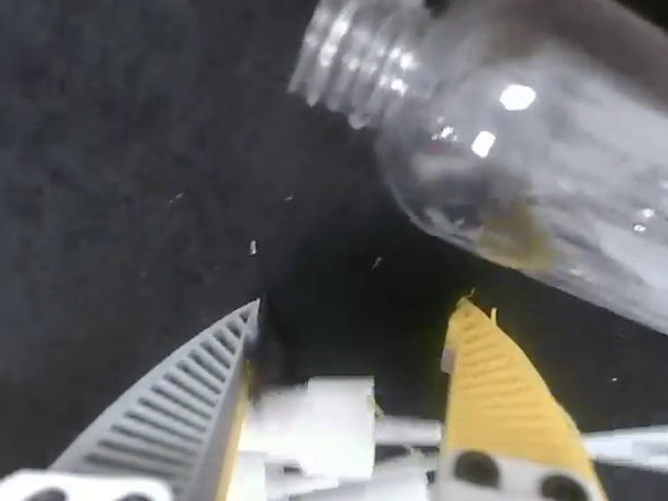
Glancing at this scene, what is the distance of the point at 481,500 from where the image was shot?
0.075 m

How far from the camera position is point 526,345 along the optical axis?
0.470 feet

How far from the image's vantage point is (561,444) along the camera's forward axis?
8.7 centimetres

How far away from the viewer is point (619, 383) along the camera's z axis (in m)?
0.151

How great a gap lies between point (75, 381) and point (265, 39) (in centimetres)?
10.5

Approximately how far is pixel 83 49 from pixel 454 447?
0.349ft

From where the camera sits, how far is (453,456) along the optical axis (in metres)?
0.083

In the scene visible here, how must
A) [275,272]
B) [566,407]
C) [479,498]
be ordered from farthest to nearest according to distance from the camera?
[566,407], [275,272], [479,498]

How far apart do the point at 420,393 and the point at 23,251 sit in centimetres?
11.3

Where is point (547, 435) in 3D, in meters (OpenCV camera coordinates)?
(0.037, 0.032, 0.089)

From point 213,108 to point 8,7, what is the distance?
0.146 feet

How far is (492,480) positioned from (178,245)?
8.6 cm

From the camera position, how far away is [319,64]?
0.353ft

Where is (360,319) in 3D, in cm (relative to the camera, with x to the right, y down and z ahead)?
(0.7, 1.9, 13.6)

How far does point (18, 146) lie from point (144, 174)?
0.028 metres

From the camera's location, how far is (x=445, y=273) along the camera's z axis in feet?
0.433

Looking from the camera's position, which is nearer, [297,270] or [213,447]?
[213,447]

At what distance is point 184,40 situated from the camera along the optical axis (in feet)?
0.343

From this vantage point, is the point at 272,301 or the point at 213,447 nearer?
the point at 213,447

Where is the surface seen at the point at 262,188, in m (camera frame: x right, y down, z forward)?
(-0.017, -0.015, 0.119)

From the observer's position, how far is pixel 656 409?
15.6 centimetres

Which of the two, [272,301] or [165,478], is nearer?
[165,478]

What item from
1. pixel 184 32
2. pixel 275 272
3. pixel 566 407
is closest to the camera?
pixel 184 32
